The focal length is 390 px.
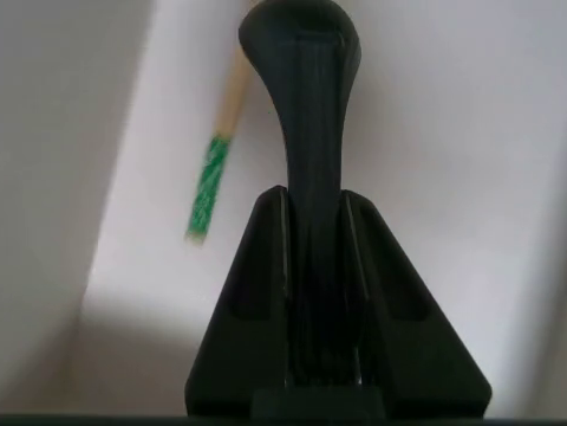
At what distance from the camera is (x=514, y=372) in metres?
0.28

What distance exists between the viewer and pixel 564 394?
0.25 metres

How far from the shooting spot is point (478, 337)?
28.1 cm

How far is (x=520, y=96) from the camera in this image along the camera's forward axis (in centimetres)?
26.5

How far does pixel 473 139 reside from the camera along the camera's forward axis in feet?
0.90

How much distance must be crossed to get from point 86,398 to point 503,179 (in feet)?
1.16

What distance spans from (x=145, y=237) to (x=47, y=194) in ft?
0.25

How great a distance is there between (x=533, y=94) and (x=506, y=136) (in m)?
0.03

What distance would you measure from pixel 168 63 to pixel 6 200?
13.7 cm

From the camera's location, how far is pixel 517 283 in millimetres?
277

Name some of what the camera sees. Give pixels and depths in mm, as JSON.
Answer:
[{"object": "chopsticks", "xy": [214, 178], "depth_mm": 276}]

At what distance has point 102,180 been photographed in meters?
0.27

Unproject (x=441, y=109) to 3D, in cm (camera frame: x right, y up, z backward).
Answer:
(11.2, 7.4, -27.4)

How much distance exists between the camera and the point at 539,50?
0.26 meters

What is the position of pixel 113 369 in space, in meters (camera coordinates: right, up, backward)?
(-0.130, -0.120, -0.296)
